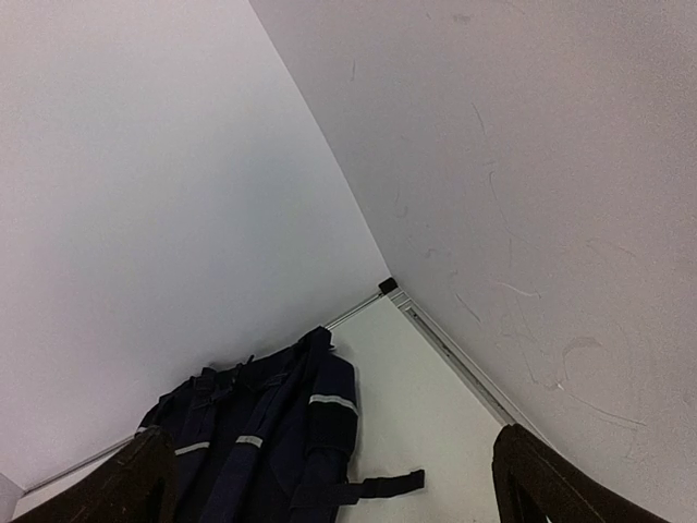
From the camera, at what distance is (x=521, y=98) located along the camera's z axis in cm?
14.9

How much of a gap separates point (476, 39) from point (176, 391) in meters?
0.640

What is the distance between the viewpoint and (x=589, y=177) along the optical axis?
0.136m

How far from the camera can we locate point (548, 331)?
240 millimetres

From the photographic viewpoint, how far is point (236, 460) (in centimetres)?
37.6

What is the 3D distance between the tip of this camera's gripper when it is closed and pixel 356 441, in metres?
0.382

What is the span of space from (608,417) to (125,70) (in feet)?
2.240

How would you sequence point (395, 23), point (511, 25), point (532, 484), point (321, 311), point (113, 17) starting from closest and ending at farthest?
1. point (532, 484)
2. point (511, 25)
3. point (395, 23)
4. point (113, 17)
5. point (321, 311)

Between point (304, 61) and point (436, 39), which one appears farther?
point (304, 61)

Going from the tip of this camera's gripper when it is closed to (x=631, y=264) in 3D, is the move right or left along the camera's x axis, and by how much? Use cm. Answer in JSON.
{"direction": "right", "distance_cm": 12.8}

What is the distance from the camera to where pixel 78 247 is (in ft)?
1.690

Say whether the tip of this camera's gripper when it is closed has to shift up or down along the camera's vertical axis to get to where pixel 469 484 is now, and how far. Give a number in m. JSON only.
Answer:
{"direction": "down", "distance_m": 0.177}

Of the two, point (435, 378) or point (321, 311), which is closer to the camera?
point (435, 378)

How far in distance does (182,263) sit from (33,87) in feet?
1.276

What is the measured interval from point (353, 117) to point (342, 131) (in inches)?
2.79

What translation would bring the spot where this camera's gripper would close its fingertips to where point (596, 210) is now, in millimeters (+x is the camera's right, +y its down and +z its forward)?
(113, -74, 48)

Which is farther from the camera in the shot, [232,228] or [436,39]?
[232,228]

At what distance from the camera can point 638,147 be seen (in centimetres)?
10.2

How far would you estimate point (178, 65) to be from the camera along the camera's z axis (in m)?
0.466

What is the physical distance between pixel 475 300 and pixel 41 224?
2.108 feet

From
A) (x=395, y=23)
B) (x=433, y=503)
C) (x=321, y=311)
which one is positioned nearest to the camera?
(x=395, y=23)

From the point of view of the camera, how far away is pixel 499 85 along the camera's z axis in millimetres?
158

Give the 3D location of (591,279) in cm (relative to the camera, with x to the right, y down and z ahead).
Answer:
(13.3, 0.9, 16.8)

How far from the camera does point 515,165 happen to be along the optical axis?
0.184 meters

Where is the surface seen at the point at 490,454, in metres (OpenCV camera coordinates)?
(0.158, 0.203, 0.340)

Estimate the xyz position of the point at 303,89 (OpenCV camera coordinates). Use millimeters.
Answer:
(-55, -254, 513)

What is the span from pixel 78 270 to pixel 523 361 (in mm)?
650
